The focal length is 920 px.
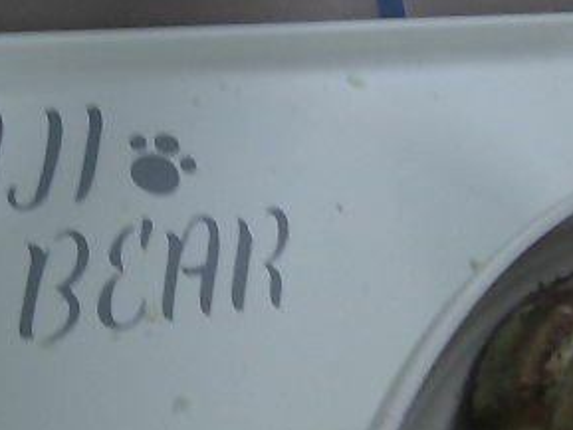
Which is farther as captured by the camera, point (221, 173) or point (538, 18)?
point (538, 18)

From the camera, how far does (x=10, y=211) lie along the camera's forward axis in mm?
262

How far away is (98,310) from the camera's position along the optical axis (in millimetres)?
261

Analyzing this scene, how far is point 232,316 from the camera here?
272 mm

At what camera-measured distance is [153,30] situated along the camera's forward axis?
29.5cm

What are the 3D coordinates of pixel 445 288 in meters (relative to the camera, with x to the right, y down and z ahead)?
(0.050, 0.023, 0.296)

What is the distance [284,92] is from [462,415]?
14.9 cm

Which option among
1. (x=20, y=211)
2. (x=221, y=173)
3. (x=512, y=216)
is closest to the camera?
(x=20, y=211)

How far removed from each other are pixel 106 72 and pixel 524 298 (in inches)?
6.09

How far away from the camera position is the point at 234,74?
11.67 inches

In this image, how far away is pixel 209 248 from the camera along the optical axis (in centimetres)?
27.6

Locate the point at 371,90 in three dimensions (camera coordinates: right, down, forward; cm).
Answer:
(2.8, -4.2, 31.1)

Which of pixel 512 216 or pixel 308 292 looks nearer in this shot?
pixel 308 292

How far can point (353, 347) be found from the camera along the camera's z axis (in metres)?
0.280

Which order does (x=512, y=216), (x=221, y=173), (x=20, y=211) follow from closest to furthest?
(x=20, y=211) < (x=221, y=173) < (x=512, y=216)

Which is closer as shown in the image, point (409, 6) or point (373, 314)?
point (373, 314)

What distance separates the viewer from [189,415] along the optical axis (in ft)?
0.847

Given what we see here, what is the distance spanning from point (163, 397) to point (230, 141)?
3.25 inches

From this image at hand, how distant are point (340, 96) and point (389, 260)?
0.057 m

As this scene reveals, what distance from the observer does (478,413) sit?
0.580 feet

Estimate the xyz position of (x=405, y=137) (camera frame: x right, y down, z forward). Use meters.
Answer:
(0.039, -0.026, 0.309)

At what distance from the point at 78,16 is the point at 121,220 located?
0.069 meters

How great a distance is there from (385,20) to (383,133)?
4.4 centimetres
